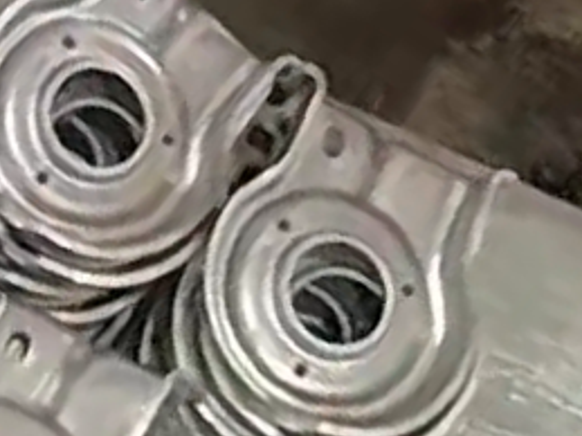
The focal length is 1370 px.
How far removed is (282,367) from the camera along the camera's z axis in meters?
0.499

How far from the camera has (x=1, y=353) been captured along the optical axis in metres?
0.461

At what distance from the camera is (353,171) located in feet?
1.729

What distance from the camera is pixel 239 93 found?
53.3cm

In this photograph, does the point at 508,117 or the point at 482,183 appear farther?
the point at 508,117

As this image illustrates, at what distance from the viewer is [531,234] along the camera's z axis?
64.4 cm

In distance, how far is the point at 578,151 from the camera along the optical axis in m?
1.276

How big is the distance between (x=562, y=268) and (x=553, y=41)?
774 mm

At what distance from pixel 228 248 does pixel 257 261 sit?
13 millimetres

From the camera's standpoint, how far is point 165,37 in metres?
0.531

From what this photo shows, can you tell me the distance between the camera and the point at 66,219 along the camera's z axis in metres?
0.501

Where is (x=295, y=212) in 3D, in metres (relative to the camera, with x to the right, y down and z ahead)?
(0.001, -0.002, 0.515)

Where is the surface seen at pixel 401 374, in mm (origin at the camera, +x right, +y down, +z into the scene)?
(39, 57, 519)

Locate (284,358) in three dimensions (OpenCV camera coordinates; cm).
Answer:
(-0.3, 5.1, 50.0)

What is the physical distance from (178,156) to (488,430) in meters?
0.186

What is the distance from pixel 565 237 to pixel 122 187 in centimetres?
23.2

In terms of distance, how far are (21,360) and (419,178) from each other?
17.2 cm

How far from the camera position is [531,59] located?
138.1 centimetres

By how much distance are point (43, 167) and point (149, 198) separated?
0.142 feet
